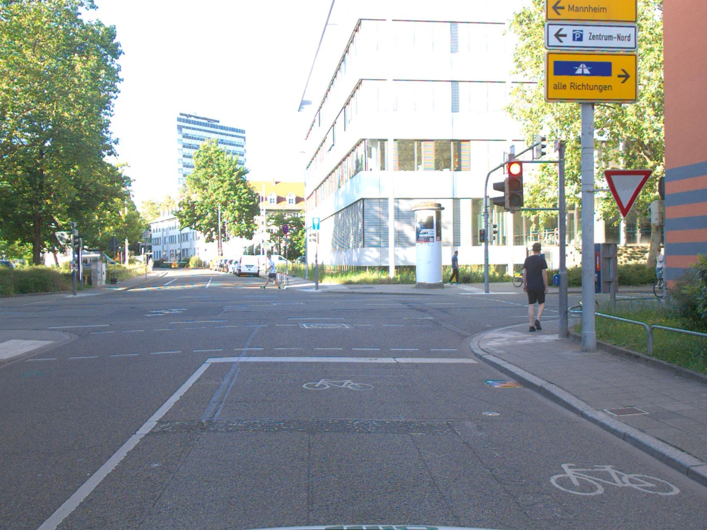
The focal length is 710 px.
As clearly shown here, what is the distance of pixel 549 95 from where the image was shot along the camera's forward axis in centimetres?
1087

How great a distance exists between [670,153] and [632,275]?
20.3 meters

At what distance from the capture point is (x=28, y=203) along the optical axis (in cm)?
4494

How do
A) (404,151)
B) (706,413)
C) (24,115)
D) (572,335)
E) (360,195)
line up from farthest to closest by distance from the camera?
(404,151)
(360,195)
(24,115)
(572,335)
(706,413)

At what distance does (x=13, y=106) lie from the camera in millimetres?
29185

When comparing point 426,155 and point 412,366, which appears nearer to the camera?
point 412,366

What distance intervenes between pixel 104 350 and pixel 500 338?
25.0ft

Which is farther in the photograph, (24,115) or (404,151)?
(404,151)

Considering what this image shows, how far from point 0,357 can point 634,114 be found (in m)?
30.2

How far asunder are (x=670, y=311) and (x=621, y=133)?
93.4ft

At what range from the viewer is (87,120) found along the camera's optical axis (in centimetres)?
3203

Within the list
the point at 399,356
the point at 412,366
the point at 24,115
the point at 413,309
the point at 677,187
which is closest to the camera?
the point at 412,366

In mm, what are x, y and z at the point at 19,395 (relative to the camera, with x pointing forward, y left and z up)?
(8836, 4161, -1550)

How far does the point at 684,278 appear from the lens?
12019mm

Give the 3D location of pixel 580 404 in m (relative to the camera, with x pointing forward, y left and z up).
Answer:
(7.90, -2.50, -1.46)

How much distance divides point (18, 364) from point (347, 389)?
6281 millimetres

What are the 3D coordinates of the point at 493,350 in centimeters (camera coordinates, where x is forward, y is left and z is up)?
(1229, -240, -141)

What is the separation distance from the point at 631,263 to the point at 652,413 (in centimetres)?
3234

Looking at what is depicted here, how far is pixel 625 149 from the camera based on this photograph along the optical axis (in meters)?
40.9

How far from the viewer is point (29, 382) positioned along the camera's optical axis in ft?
32.5

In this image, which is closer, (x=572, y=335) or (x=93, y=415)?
(x=93, y=415)

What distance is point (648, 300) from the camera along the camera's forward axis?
15.7 m

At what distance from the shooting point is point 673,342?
402 inches
